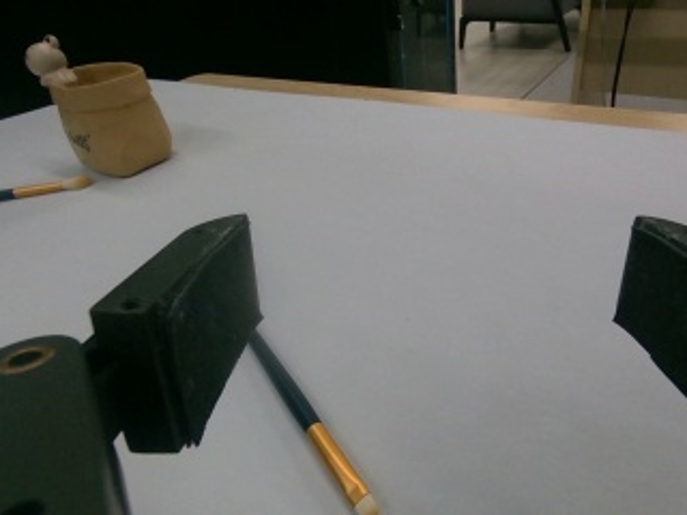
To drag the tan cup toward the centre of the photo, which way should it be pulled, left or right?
right
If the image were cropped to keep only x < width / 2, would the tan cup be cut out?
no
